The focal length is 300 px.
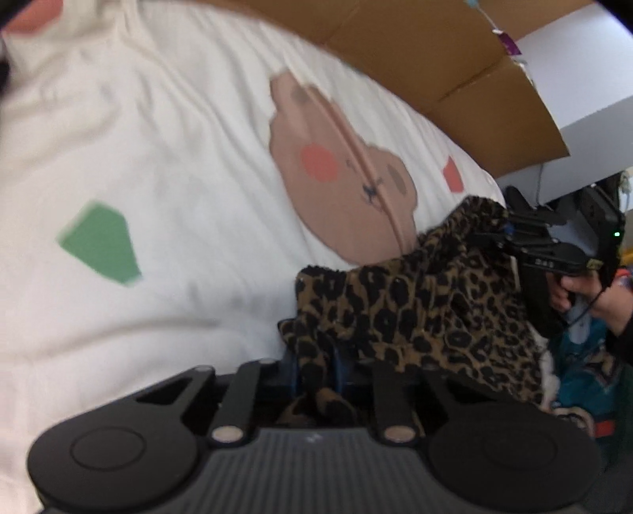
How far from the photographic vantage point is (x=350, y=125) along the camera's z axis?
283 mm

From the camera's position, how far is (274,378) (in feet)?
0.316

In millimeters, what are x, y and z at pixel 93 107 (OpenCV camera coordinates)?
(-157, -119, 134)

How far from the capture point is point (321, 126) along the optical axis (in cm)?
26.0

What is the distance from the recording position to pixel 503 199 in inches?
20.20

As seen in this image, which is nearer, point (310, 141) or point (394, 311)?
point (394, 311)

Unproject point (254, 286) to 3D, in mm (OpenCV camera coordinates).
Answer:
(-38, 6, 182)

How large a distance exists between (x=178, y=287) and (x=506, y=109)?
564 mm

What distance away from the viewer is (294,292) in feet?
0.640

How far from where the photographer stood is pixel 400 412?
0.066 m

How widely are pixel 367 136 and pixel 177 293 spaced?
0.890 ft

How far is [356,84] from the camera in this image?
0.336 metres

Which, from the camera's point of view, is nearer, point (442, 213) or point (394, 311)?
point (394, 311)

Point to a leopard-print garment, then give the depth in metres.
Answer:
(415,312), 0.218 metres

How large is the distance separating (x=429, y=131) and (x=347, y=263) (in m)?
0.343

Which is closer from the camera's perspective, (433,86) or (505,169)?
(433,86)

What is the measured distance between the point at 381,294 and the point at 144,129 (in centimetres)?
20.7

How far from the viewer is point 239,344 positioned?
0.166 m
